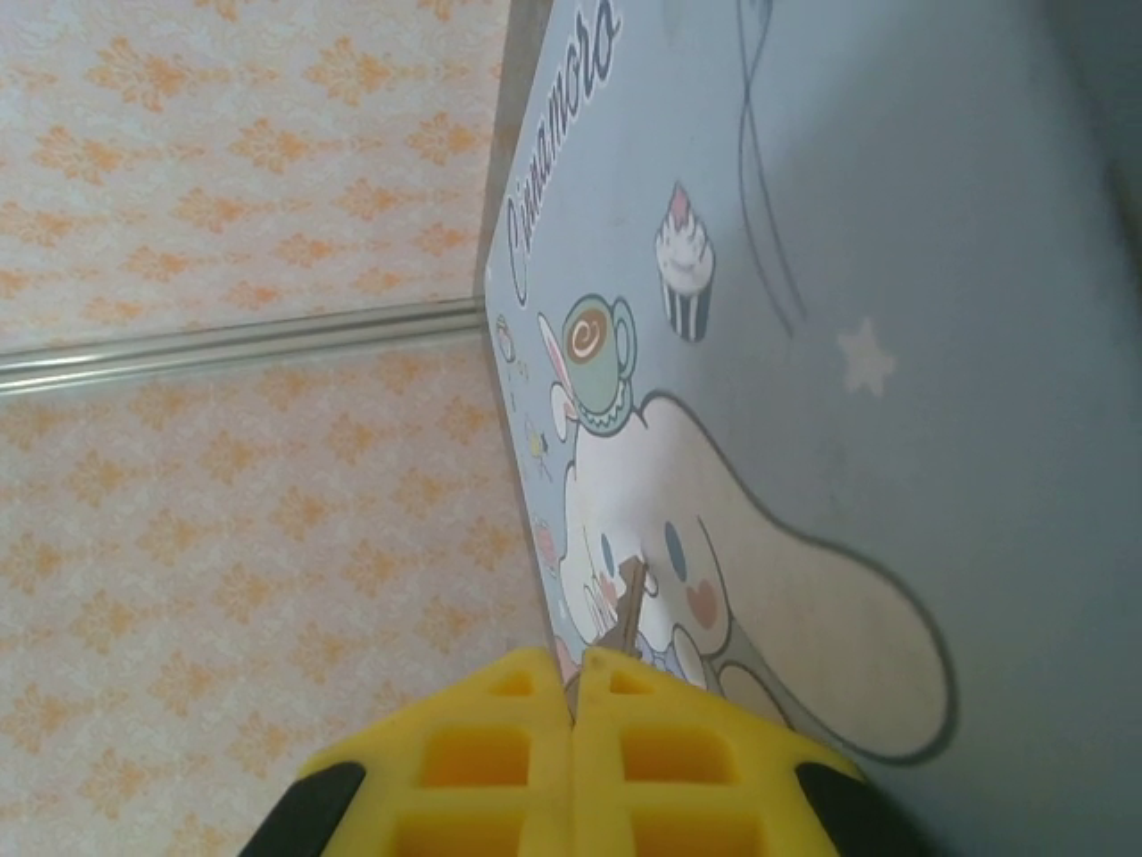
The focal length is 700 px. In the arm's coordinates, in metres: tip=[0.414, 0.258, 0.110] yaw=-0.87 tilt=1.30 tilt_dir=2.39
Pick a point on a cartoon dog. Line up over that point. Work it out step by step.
Cartoon dog: at (748, 538)
Where the gripper would land: (739, 647)
Gap right in the picture ≈ -0.004 m
Gap up in the picture ≈ 0.017 m
Picture right, in the arm's axes = (cos(yaw), sin(yaw)) = (cos(-0.87), sin(-0.87)) = (0.645, -0.764)
Picture up, in the arm's axes = (-sin(yaw), cos(yaw)) = (0.764, 0.645)
Move = gap right × picture right + gap up × picture up = -0.004 × (0.645, -0.764) + 0.017 × (0.764, 0.645) = (0.010, 0.014) m
Target = tip + move = (0.414, 0.258) + (0.010, 0.014) = (0.424, 0.272) m
Length of the move = √(0.010² + 0.014²) = 0.017 m
Lined up already (within 0.02 m)? 0.017 < 0.02, so yes
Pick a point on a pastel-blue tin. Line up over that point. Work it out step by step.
Pastel-blue tin: at (928, 216)
Where the gripper would land: (739, 647)
Gap right in the picture ≈ 0.010 m
Gap up in the picture ≈ 0.063 m
Picture right, in the arm's axes = (cos(yaw), sin(yaw)) = (cos(-0.87), sin(-0.87)) = (0.645, -0.764)
Picture up, in the arm's axes = (-sin(yaw), cos(yaw)) = (0.764, 0.645)
Move = gap right × picture right + gap up × picture up = 0.010 × (0.645, -0.764) + 0.063 × (0.764, 0.645) = (0.055, 0.033) m
Target = tip + move = (0.414, 0.258) + (0.055, 0.033) = (0.469, 0.291) m
Length of the move = √(0.055² + 0.033²) = 0.064 m
Lined up already (within 0.02 m)? 0.064 ≥ 0.02, so no
